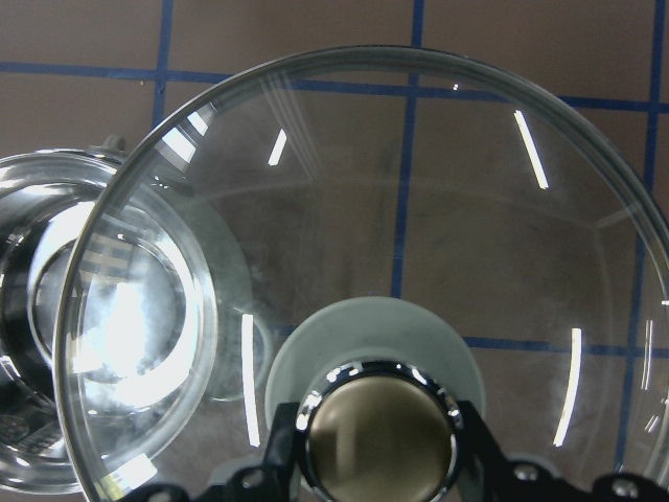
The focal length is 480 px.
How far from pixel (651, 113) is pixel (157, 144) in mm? Best guess: 455 mm.
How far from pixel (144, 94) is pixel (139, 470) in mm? Best guess: 361 mm.
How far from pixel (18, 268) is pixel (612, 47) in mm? Best guess: 579 mm.
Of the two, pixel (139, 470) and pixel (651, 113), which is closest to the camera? That would be pixel (139, 470).
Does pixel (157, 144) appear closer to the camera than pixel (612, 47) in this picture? yes
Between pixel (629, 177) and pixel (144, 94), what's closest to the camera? I'd say pixel (629, 177).
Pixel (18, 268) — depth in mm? I'd say 424 mm.
